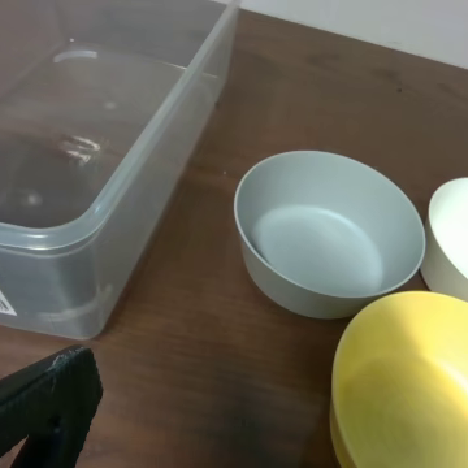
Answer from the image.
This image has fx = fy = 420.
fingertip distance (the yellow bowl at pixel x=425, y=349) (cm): 17.8
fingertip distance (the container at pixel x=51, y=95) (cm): 37.7
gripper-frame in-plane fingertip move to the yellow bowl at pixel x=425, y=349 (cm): right 7.8 / down 9.6
